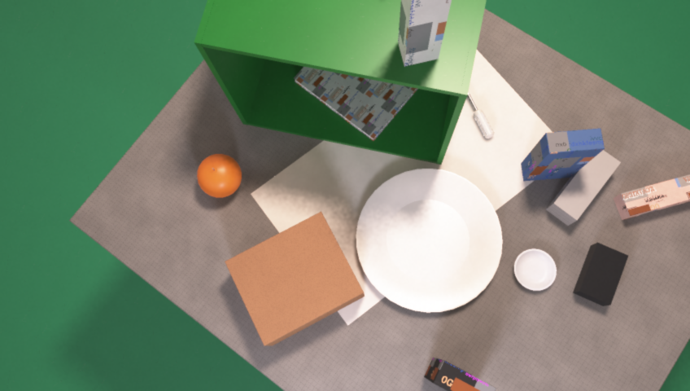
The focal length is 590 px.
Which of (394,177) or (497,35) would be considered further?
(497,35)

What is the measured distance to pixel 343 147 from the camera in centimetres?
115.2

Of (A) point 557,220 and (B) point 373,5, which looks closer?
(B) point 373,5

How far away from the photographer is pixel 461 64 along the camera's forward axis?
82.6 centimetres

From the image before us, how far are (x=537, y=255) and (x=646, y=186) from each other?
232 millimetres

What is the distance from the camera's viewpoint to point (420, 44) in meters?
0.776

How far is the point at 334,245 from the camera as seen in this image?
3.341ft

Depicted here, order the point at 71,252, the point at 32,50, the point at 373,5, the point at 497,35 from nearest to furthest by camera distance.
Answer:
the point at 373,5, the point at 497,35, the point at 71,252, the point at 32,50

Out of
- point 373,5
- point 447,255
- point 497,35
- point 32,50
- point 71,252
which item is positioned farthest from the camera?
point 32,50

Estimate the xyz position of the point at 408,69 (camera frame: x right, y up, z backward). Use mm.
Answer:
(90, 178, -828)

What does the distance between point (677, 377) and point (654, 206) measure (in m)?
0.907

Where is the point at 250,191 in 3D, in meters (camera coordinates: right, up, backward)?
(-0.184, 0.007, -1.139)

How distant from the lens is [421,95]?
3.804 ft

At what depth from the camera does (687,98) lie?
1.896 metres

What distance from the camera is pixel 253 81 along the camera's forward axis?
3.768ft

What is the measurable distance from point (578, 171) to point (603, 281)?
20.1cm

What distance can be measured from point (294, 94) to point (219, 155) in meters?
0.201

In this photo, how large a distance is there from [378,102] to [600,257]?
497mm

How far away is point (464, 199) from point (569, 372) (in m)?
0.355

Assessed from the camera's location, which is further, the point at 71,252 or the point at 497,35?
the point at 71,252

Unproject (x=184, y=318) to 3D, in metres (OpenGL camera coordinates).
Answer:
(-0.494, -0.379, -1.802)

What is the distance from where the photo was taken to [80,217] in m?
1.143

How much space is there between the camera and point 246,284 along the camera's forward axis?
1009 mm
